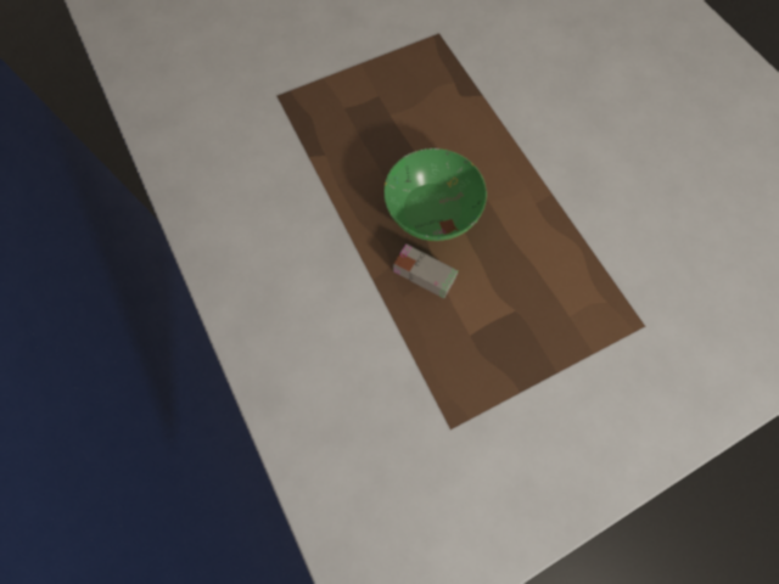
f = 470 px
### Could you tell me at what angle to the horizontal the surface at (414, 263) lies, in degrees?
0

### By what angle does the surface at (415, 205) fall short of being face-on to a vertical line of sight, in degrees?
0

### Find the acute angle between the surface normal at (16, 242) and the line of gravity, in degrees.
90

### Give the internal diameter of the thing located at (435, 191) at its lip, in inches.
5

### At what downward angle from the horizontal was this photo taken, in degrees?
70

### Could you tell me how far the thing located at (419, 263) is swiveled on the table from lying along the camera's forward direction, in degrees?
60

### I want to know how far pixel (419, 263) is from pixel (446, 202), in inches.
4

